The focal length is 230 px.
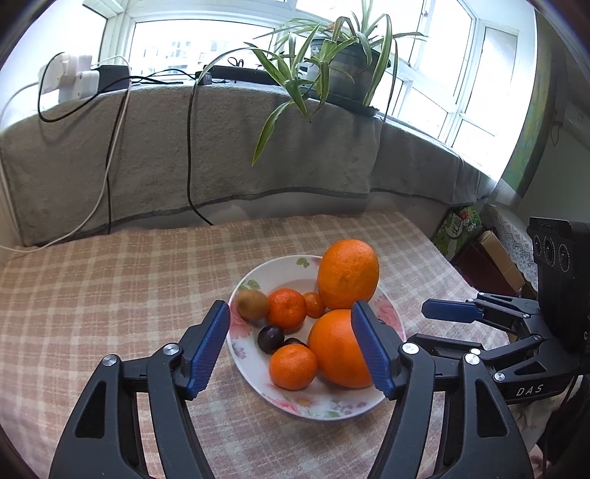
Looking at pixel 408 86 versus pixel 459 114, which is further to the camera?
pixel 459 114

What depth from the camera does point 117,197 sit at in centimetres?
24.6

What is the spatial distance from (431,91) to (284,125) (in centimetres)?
160.9

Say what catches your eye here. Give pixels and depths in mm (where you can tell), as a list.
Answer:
- white cable (58,240)
- black cable (199,214)
- pink-and-cream checked cloth (111,295): 191 mm

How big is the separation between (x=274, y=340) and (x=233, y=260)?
0.129 metres

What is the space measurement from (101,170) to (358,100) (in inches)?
15.24

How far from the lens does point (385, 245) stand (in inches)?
15.01

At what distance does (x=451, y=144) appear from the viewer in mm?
1462

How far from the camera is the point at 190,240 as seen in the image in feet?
0.945

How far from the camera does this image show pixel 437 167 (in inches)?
18.79

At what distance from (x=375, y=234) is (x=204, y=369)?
38.6 cm

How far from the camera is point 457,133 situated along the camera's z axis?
54.75 inches

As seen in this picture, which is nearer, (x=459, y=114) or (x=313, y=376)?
(x=313, y=376)

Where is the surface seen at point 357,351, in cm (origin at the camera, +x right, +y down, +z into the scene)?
(4.9, 7.9, 15.1)

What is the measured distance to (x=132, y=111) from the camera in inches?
7.37

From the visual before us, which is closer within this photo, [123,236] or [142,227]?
[123,236]

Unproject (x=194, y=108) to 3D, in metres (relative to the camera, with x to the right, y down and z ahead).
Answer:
(-0.118, -0.168, 0.223)

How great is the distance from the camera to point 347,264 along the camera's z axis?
191mm
